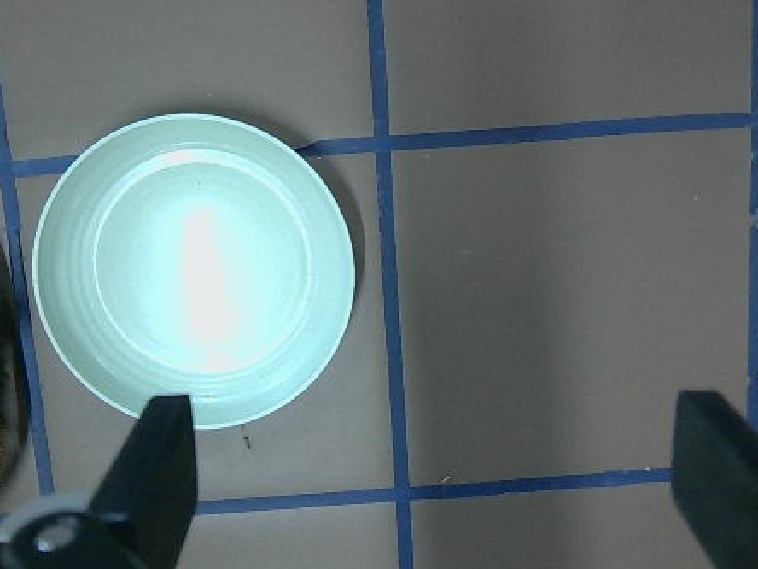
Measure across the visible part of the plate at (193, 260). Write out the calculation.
True size: about 19.5 cm
Opposite edges: (35, 238), (352, 300)
Apparent size = sqrt((352 - 35)^2 + (300 - 238)^2) = 323 px
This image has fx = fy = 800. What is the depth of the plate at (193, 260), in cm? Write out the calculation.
Depth = focal length * true size / apparent size = 800 * 19.5 / 323 = 48.3 cm
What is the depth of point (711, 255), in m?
0.517
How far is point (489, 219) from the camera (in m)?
0.511
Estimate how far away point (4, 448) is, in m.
0.530
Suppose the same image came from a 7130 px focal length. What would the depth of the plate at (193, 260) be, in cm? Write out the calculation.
Depth = focal length * true size / apparent size = 7130 * 19.5 / 323 = 430.4 cm
